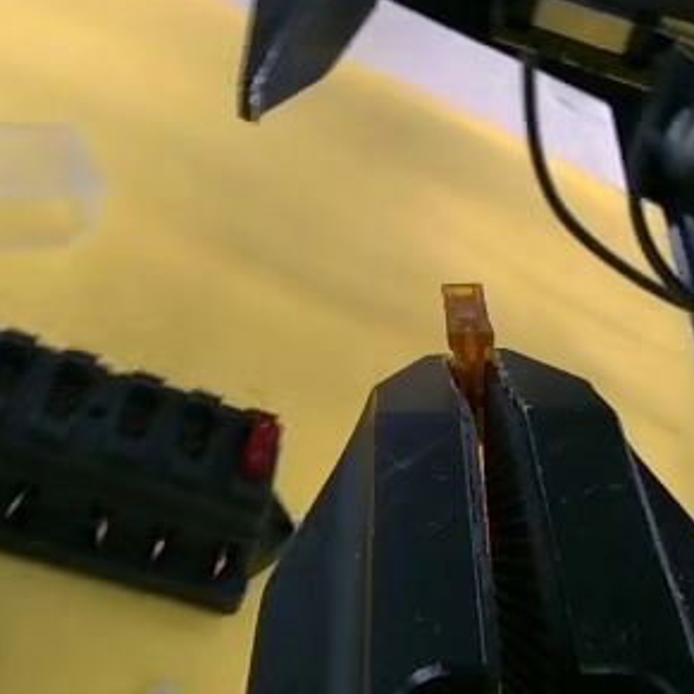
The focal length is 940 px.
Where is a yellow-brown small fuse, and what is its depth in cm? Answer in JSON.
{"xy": [463, 323], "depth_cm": 9.9}
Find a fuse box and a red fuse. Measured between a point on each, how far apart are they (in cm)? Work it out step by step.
Fuse box: pixel (65, 456), depth: about 20.7 cm
Red fuse: pixel (258, 442), depth: about 22.5 cm
Offset across the image: about 4.1 cm
Depth offset = 22.5 - 20.7 = 1.8 cm
Distance = sqrt(offset across the image^2 + depth offset^2) = sqrt(4.1^2 + 1.8^2) = 4.5 cm
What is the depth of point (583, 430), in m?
0.075
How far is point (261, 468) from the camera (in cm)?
22.1
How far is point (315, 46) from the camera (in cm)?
16.9
